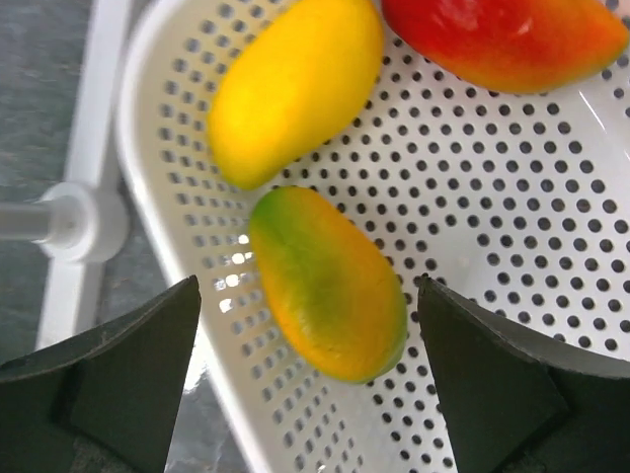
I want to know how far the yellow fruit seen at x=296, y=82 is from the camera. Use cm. 19.4
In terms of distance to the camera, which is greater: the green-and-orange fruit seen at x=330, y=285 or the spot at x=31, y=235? spot at x=31, y=235
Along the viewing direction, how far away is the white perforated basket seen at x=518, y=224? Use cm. 22.3
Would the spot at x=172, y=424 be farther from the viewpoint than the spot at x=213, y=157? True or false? False
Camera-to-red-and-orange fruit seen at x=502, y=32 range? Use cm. 17.5
